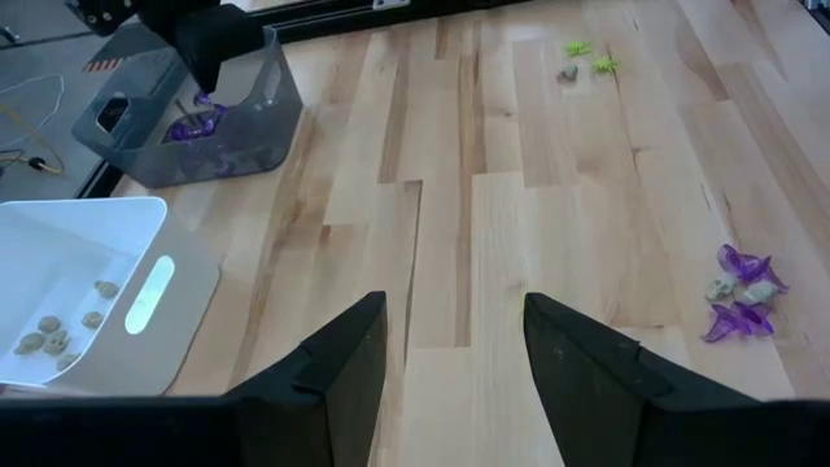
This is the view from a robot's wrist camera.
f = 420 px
1. Does hugging the right side of the frame give more or less clearance from the green spider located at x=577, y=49 than hugging the left side?
less
2. Which direction, right or left, in the camera's frame, would you tell someone to slide the gripper so it sits level with the green spider side to side?
right
3. To push the white bin located at x=75, y=241 aside, should the gripper travel along the right or left part of the frame?
left
